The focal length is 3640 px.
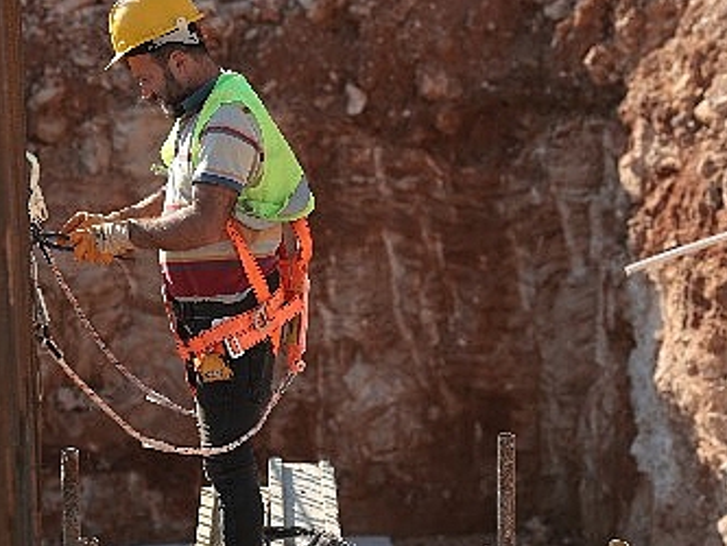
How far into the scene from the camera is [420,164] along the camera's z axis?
15.8 meters

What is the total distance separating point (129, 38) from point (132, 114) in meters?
7.72

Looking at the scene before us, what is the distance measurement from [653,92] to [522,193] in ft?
3.52

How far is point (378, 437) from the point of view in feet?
53.0

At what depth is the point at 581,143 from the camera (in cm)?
1544

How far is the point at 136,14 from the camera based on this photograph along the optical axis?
7.97m

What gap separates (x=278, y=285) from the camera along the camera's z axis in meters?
8.54

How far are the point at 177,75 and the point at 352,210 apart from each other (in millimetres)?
7692

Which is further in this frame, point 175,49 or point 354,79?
point 354,79

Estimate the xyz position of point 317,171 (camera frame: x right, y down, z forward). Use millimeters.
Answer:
(-199, -441, 15794)

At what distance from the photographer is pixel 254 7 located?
52.5 feet

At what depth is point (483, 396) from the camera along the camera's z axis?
634 inches

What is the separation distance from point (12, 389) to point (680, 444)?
7767 millimetres

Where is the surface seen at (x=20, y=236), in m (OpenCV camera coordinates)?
(-0.69, -0.07, 7.35)

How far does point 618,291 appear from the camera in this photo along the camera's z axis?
14985 millimetres

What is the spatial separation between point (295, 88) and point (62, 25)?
1121mm

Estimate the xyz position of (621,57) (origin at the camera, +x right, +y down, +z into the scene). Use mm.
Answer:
(1079, -902, 15272)

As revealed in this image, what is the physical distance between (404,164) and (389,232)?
30 cm

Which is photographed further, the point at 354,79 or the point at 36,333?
the point at 354,79

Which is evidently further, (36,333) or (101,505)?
(101,505)

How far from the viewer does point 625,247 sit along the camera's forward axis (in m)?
14.9
